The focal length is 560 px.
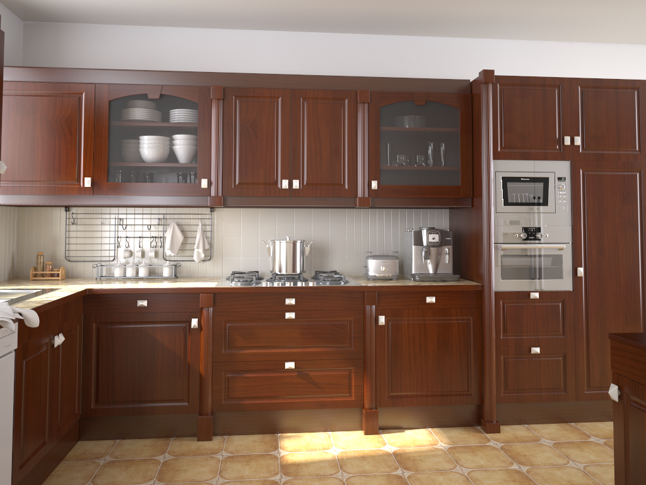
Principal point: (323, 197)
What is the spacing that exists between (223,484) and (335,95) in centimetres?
211

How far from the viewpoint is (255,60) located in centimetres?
371

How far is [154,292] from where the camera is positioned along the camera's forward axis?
9.75 ft

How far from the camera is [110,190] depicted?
3126 millimetres

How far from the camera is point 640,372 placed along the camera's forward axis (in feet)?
5.54

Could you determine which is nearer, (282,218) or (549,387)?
(549,387)

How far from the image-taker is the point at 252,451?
2.83 meters

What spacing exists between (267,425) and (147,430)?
2.11ft

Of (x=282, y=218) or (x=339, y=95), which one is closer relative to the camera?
(x=339, y=95)

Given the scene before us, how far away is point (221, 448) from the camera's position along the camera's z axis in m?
2.87

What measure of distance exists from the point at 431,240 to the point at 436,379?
0.80 metres

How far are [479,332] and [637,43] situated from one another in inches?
95.8

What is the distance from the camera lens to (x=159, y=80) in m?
3.20

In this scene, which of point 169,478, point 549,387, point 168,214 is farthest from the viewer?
point 168,214

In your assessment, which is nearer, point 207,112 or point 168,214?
point 207,112

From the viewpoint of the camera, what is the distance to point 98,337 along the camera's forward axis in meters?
2.98

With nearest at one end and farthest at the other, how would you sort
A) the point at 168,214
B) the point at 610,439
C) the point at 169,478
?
1. the point at 169,478
2. the point at 610,439
3. the point at 168,214

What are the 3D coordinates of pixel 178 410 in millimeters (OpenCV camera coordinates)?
(-775, 1140, 2997)

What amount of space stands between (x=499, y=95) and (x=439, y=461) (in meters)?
2.02

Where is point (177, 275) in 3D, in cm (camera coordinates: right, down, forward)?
(-94, 50, 359)

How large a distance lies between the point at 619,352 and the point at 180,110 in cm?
246

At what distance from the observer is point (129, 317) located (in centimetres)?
299

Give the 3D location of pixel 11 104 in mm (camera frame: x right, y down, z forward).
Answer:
(-1730, -517, 3093)
